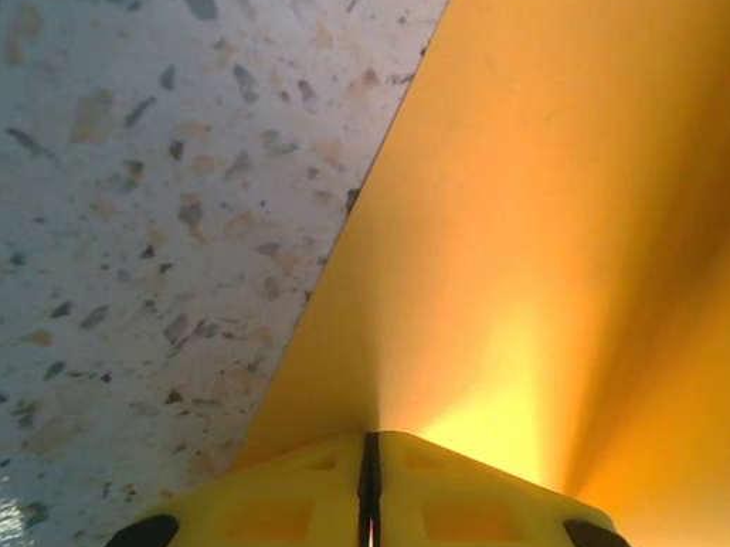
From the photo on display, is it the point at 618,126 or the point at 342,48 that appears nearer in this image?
the point at 342,48

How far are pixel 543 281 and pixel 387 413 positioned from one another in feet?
0.115

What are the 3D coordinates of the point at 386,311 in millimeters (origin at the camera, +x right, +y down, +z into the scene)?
(3, 5, 80)

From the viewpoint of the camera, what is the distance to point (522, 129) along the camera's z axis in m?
0.078

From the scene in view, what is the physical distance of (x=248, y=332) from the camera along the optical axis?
0.230ft

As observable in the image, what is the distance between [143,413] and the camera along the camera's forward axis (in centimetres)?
6.7

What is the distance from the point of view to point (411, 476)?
7.3cm

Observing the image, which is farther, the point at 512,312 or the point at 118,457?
the point at 512,312

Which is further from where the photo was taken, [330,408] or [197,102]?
[330,408]

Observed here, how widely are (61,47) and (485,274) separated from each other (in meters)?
0.064

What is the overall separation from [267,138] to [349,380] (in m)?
0.039

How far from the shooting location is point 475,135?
0.074 meters

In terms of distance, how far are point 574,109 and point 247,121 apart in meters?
0.051

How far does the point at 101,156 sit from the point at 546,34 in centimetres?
5.8

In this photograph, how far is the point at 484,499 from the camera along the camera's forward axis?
0.069 metres

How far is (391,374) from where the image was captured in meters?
0.087

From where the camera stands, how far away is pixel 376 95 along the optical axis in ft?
0.212

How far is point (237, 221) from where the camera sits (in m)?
0.062

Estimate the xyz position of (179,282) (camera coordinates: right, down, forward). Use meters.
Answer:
(-0.021, 0.001, 0.062)

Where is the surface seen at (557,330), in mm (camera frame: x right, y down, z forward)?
(37, 11, 106)

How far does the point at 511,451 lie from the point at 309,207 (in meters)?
0.078
